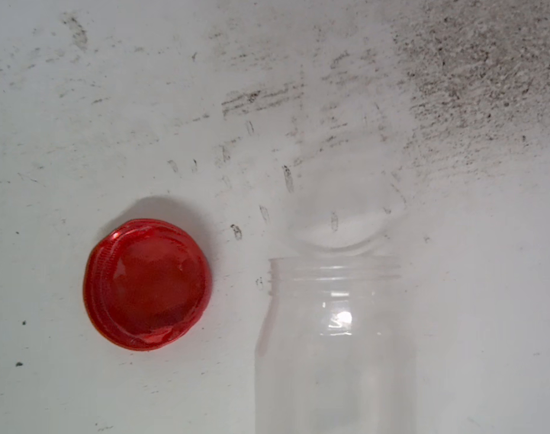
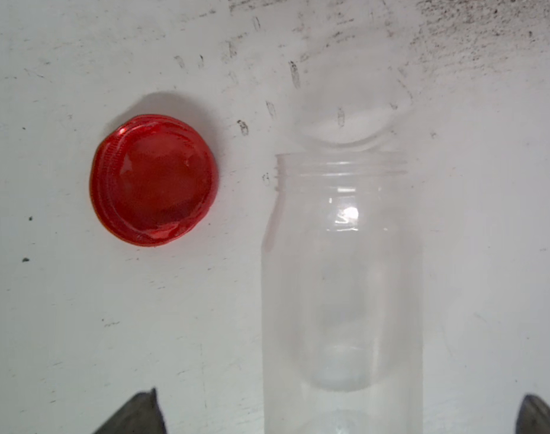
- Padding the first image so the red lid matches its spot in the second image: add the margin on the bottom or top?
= bottom
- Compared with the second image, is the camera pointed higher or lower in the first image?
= higher
